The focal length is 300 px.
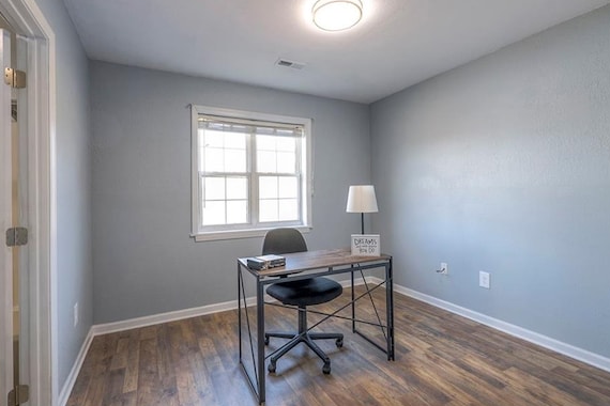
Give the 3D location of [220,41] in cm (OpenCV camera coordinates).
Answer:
(-68, -131, 238)

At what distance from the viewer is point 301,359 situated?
228 cm

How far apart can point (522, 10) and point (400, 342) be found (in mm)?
2621

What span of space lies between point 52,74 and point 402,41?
7.94ft

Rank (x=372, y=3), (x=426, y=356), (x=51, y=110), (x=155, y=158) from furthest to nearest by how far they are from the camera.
(x=155, y=158), (x=426, y=356), (x=372, y=3), (x=51, y=110)

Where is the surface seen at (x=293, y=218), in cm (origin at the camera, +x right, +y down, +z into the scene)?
(-14, 19, 377)

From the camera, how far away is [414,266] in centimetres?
357

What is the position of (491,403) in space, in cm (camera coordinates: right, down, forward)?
(108, 116, 181)

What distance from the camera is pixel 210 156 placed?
3234mm

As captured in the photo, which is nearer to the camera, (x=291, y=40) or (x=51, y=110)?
(x=51, y=110)

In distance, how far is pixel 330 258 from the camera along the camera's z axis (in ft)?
7.47

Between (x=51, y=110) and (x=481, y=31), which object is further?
(x=481, y=31)

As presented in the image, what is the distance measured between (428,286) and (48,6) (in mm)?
3868

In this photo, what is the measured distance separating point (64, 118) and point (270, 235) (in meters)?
1.67

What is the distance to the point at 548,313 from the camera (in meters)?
2.42

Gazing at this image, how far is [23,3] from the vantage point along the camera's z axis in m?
1.25

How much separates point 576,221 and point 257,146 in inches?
116

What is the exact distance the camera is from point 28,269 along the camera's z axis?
4.93 ft

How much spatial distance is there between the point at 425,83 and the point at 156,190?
121 inches

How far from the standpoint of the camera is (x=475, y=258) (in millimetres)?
2929

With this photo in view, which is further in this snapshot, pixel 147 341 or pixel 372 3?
pixel 147 341

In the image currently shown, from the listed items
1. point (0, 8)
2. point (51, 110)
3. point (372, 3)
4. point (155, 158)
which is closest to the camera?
point (0, 8)

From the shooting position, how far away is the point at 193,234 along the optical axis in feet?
10.1
